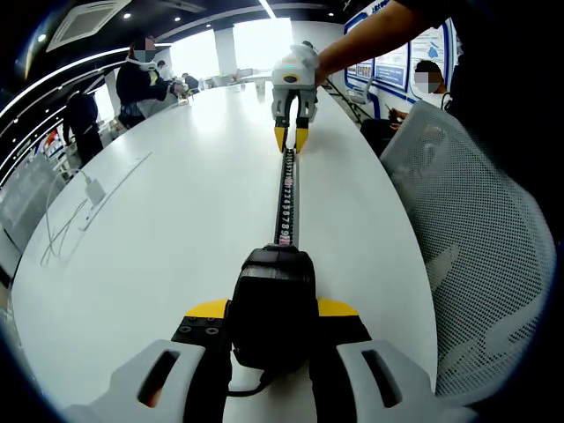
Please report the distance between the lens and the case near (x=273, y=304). The case near (x=273, y=304) sits about 0.082 m away.
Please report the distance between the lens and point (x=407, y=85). Point (x=407, y=85) sits about 1.458 m away.
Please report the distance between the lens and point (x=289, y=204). Point (x=289, y=204) sits about 0.244 m away.
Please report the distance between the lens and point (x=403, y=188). Point (x=403, y=188) sits about 0.277 m away.
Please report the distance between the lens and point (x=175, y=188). Point (x=175, y=188) sits about 0.298 m away.
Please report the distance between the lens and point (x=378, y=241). Point (x=378, y=241) sits about 0.202 m away.
